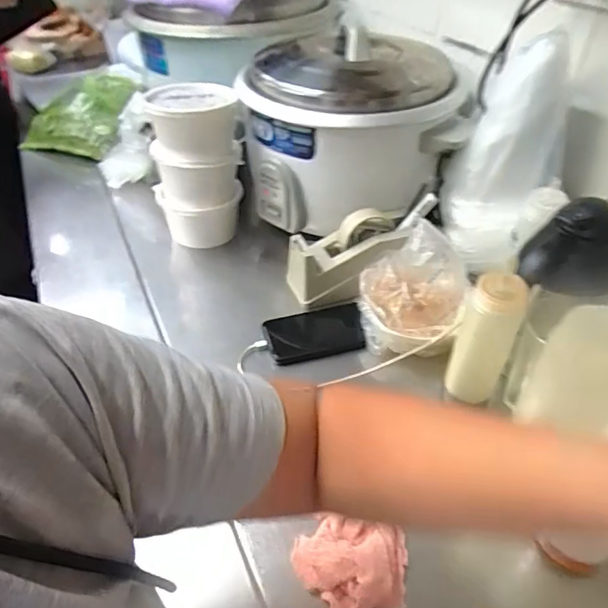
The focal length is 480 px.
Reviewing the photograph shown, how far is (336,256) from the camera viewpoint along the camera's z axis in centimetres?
69.1

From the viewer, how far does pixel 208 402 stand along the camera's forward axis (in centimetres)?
24.6

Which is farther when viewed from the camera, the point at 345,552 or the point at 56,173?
the point at 56,173

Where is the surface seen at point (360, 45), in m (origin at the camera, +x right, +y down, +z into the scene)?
(0.086, -0.391, 0.729)

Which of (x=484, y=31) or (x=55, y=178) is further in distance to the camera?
(x=55, y=178)

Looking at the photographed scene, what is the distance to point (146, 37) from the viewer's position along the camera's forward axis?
93.0 cm

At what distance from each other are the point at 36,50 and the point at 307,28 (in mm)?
1004

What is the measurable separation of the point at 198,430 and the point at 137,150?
780mm

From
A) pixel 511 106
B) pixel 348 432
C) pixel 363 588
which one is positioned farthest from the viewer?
pixel 511 106

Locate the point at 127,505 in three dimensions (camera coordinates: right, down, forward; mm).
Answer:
(-77, 88, 211)

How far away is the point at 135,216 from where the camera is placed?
0.947 m

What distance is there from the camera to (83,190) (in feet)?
3.393

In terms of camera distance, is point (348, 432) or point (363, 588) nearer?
point (348, 432)

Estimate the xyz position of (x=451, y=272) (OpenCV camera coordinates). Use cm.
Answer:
(18.5, -3.9, 60.5)

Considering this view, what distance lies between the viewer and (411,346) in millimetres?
610

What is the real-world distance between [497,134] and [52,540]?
0.665m

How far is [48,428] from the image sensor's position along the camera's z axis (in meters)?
0.182

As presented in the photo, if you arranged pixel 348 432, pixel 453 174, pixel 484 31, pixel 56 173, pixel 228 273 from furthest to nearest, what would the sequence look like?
pixel 56 173 > pixel 484 31 > pixel 228 273 > pixel 453 174 > pixel 348 432

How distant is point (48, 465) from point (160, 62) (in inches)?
36.80

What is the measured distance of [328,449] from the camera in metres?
0.292

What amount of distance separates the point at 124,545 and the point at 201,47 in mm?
889

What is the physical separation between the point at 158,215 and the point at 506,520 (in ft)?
2.777

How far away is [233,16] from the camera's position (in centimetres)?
92.8
